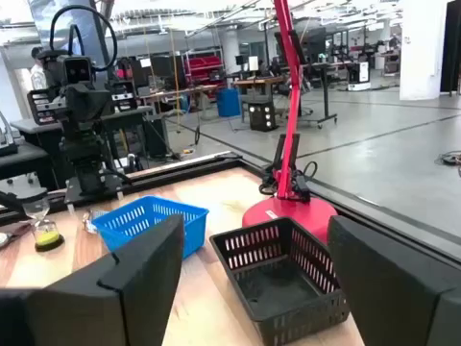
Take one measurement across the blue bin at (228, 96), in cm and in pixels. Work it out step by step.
Actual size ≈ 48.5 cm
Edge pixels: (228, 88), (228, 116)
Apparent size = 116 - 88 = 28 px
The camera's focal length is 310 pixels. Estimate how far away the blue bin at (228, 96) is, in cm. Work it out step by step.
Depth = focal length × actual size / apparent size = 310 × 48.5 / 28 = 537.0 cm
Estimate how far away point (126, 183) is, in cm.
75.4
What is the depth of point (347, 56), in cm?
525.2
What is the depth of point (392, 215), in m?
2.27
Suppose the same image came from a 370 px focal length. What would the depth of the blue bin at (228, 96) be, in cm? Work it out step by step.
Depth = focal length × actual size / apparent size = 370 × 48.5 / 28 = 640.9 cm
